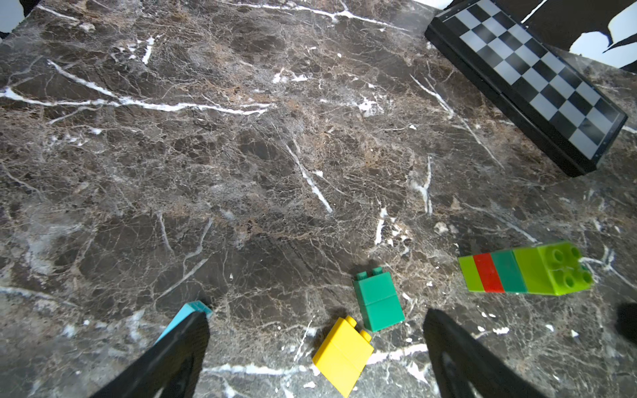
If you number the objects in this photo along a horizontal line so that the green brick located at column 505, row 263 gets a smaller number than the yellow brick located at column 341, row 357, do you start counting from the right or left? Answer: Right.
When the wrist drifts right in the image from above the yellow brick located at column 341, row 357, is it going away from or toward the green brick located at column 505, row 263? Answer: Toward.
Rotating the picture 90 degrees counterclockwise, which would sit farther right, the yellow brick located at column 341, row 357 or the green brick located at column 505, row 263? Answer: The yellow brick.
